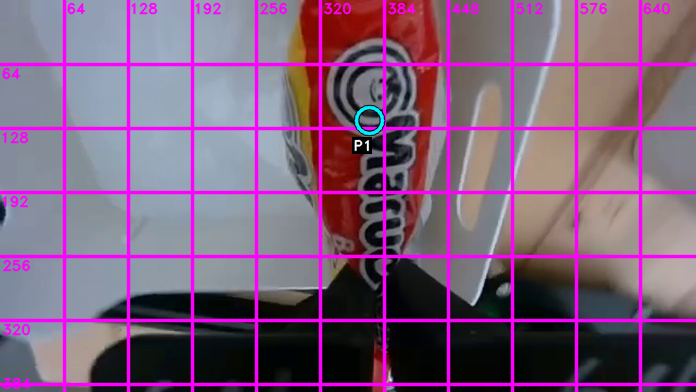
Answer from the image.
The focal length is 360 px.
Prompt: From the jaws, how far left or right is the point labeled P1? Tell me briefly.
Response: About 0.6 cm to the left, I think.

